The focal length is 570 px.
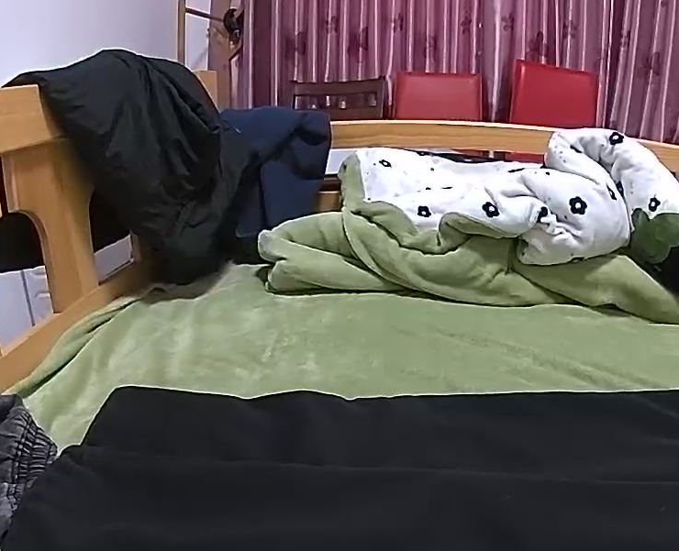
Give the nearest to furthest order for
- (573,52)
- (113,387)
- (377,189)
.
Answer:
(113,387) < (377,189) < (573,52)

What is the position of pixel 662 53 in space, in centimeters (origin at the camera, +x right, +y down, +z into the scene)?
(132.3, -108.1, 207.8)

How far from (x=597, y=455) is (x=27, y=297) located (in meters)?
0.768

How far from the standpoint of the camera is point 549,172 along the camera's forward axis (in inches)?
31.43

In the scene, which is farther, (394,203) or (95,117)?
(394,203)

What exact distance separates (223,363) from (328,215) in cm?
34.8

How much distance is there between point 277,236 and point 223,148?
18.5 cm

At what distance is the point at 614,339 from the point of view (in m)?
0.690

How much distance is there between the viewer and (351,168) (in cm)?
107.2

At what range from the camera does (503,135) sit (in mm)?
1058

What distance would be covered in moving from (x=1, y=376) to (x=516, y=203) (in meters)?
0.726

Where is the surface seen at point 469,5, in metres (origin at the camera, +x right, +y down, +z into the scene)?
(0.480, -1.180, 2.171)

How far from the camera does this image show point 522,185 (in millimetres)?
805

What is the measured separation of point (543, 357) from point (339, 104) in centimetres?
191.7

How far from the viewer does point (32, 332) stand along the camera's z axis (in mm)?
695

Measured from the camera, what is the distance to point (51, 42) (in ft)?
4.948

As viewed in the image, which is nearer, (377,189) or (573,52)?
(377,189)

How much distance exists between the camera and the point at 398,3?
222.6 cm

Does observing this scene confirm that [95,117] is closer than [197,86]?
Yes

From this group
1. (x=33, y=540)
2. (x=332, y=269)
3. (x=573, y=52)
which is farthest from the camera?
(x=573, y=52)

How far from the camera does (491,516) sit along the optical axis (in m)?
0.361

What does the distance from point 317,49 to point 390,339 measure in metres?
1.962

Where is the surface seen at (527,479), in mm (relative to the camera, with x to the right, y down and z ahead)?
(144, 154, 396)
